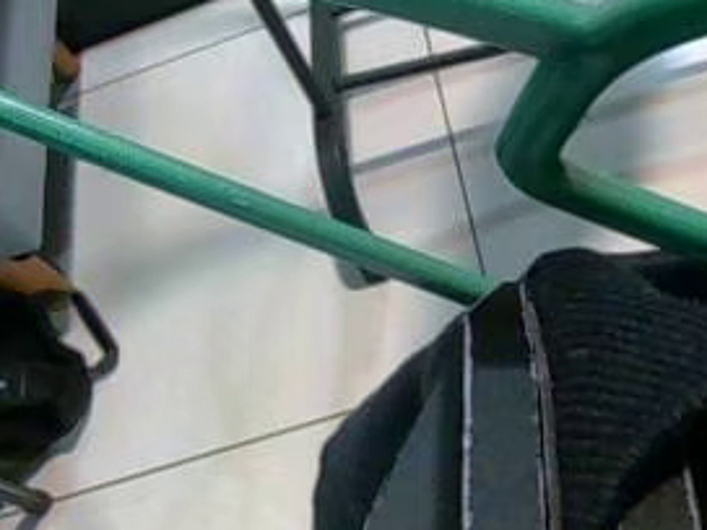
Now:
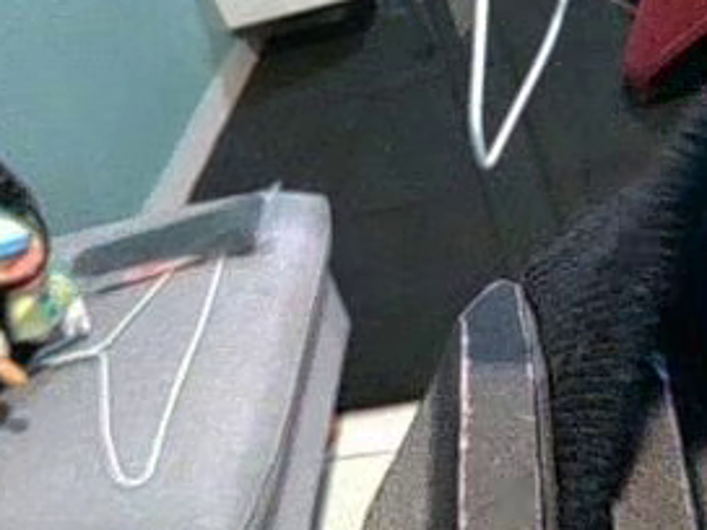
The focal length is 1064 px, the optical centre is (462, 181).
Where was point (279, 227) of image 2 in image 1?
out of view
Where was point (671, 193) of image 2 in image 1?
on the gripper
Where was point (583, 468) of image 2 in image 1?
on the gripper
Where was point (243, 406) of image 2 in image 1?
out of view
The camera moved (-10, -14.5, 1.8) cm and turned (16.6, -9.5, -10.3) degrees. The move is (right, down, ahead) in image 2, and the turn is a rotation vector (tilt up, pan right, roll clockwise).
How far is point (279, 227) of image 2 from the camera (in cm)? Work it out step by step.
Same point in image 1: out of view, so can't triangulate
Depth ≈ 121.9 cm
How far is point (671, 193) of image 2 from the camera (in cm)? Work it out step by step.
Same point in image 1: it moves with the camera, so can't triangulate
Depth ≈ 7.9 cm
